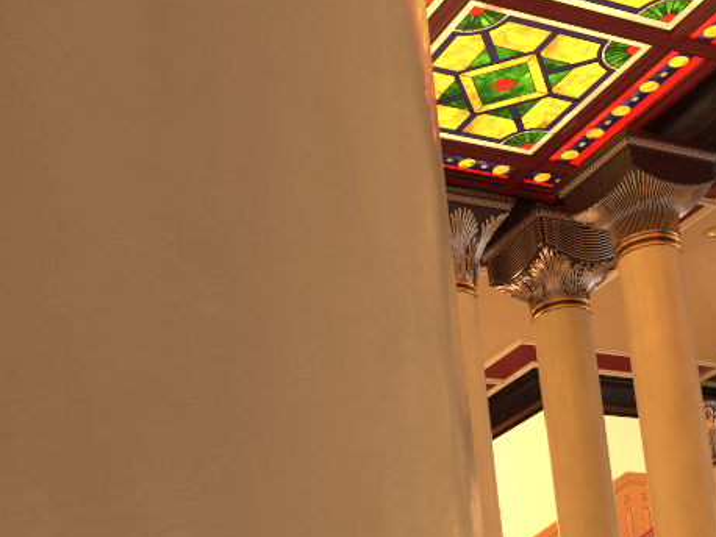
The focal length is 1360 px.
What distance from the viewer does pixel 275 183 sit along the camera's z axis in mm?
521

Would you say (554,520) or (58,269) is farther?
(554,520)

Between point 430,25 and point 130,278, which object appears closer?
point 130,278

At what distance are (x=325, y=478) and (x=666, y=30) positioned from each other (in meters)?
7.27

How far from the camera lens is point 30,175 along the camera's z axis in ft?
1.60

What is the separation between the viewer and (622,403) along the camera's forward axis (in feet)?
39.6

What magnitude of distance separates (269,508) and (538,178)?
8344 mm

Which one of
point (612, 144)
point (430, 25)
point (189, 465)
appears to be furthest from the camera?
point (612, 144)

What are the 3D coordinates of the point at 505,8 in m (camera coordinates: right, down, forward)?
(0.70, -1.23, 7.07)

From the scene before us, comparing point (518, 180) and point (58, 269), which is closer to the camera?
point (58, 269)

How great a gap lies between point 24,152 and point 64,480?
12cm

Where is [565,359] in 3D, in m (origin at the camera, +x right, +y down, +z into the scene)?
(1.24, 0.54, 8.21)

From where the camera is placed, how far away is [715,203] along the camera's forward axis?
30.3 feet

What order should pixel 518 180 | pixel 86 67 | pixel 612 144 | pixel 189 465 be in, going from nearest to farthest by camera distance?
1. pixel 189 465
2. pixel 86 67
3. pixel 612 144
4. pixel 518 180

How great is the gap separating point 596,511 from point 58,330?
25.0ft

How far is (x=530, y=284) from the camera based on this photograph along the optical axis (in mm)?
8504

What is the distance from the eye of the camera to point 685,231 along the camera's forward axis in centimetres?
961

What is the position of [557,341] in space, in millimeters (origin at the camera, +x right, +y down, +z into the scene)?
(1201, 438, 8277)

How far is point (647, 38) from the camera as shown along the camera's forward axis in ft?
24.3

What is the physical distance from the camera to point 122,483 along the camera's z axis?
1.46 feet

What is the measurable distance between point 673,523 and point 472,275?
6.39ft

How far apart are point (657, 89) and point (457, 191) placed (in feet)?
3.98

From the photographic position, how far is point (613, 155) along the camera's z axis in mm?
7807
